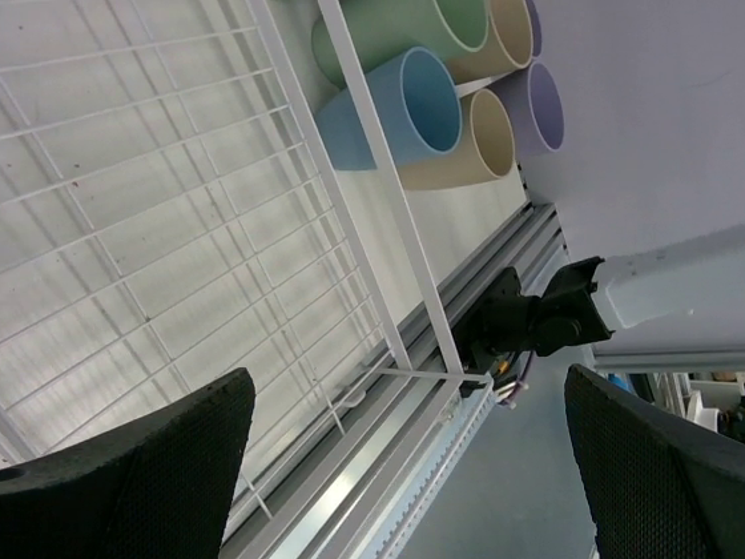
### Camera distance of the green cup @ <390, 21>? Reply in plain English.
I'd estimate 0.377 m.

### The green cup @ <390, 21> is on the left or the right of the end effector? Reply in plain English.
The answer is left.

